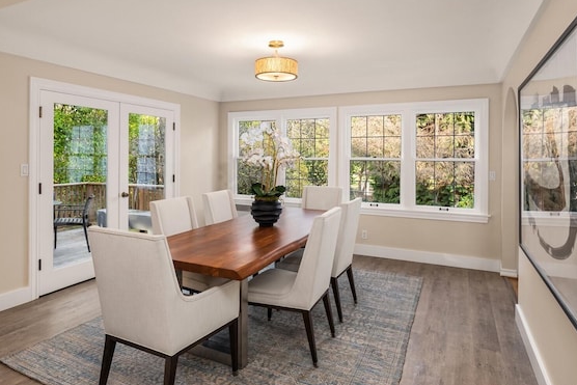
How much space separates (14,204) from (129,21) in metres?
1.89

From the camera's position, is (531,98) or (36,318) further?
(36,318)

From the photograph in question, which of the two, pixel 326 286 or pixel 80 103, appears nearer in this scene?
pixel 326 286

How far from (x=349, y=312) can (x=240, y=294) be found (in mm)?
1319

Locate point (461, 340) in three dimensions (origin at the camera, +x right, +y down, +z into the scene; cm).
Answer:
(125, 108, 273)

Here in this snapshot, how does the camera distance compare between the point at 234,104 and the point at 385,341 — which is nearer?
the point at 385,341

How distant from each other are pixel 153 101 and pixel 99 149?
0.99 m

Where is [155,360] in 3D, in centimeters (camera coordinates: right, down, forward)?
(-86, 108, 238)

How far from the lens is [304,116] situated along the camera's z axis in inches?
213

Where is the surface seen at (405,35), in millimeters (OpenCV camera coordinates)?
(1021, -1373, 3274)

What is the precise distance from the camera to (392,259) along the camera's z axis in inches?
194

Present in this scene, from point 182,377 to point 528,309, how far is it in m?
2.38

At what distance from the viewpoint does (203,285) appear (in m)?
2.66

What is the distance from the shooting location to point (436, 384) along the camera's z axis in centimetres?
220

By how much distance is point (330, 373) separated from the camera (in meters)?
2.29

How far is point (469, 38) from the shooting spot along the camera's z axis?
11.1 ft

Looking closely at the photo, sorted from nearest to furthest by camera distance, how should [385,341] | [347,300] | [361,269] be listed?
[385,341]
[347,300]
[361,269]

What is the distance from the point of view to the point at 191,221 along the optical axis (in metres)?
3.34

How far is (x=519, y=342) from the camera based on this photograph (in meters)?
2.70

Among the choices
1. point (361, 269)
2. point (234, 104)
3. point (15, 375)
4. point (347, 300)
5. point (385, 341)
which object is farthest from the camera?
point (234, 104)

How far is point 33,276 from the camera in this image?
340 centimetres

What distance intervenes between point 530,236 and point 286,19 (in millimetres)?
2239

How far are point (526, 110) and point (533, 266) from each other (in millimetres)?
969
